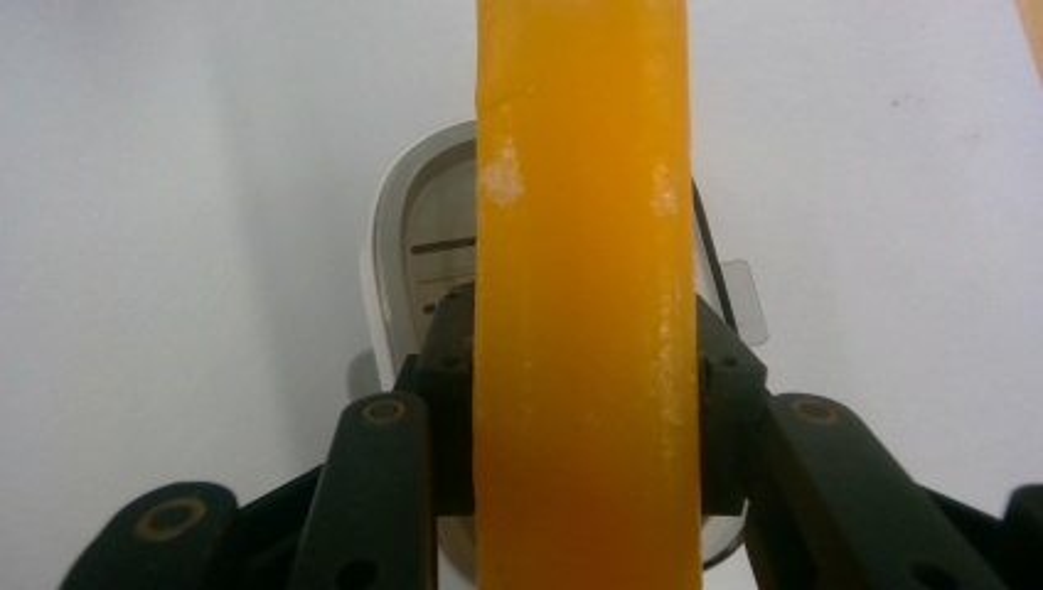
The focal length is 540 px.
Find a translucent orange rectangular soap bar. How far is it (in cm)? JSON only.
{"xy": [584, 328], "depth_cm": 6.9}
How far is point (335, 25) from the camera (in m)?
0.19
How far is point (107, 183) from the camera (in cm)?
18.7
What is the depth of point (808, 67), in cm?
19.5
